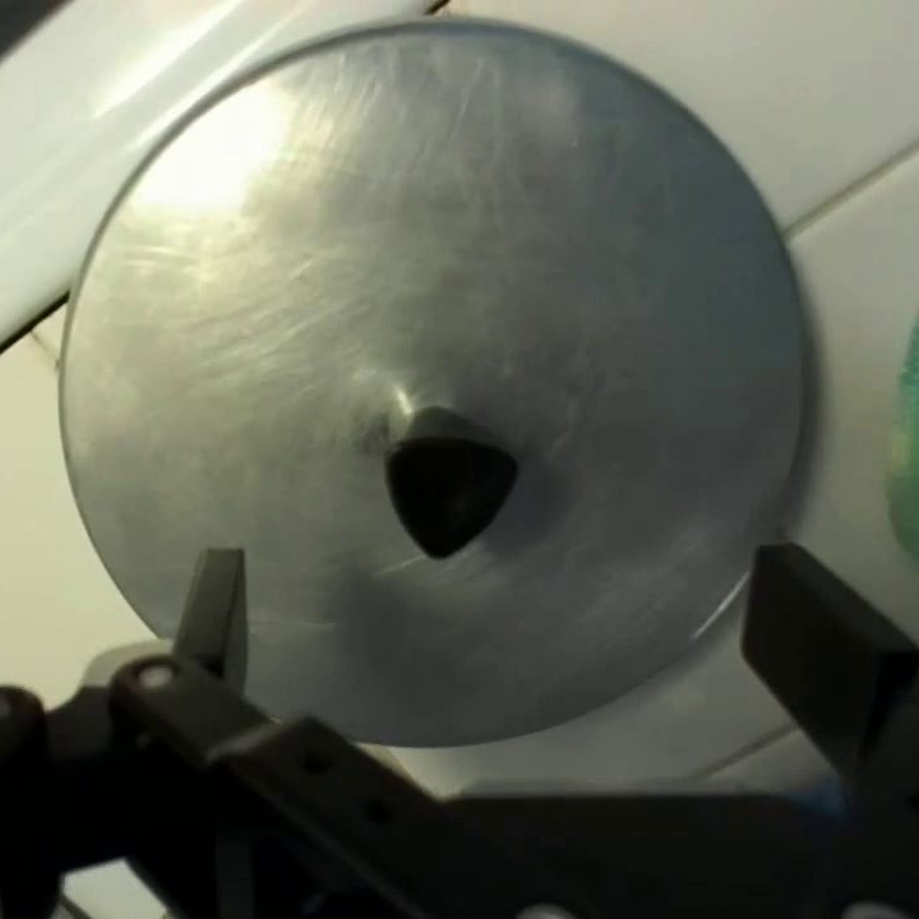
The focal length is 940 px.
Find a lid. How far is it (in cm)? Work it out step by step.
Pixel: (430, 384)
Endpoints: (140, 170), (733, 592)
Span in pixels = √((733 − 140)² + (592 − 170)²) = 728 px
True span ≈ 15.4 cm
Distance from the camera = focal length × true span ÷ span in pixels = 940 × 15.4 ÷ 728 = 19.9 cm
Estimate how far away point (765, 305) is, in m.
0.18
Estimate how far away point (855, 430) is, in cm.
21.4
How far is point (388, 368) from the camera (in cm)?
19.1
